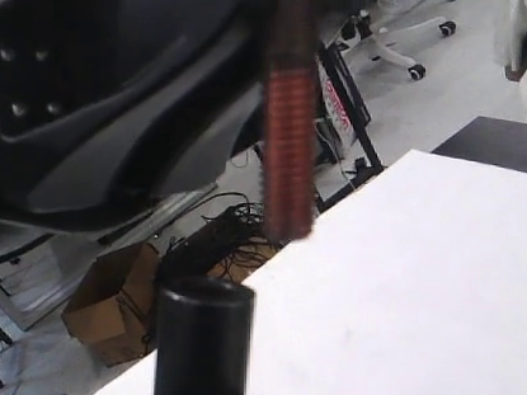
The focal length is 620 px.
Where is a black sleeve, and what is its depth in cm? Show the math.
Position in the image: (198, 371)
Endpoints: (154, 371), (246, 379)
Apparent span = √((246 - 154)² + (379 - 371)²) = 92 px
Actual span ≈ 1.6 cm
Depth = focal length · actual span / apparent span = 620 · 1.6 / 92 = 10.8 cm
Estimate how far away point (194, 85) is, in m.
0.12
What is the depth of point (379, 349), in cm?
52.7
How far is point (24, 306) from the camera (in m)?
3.11
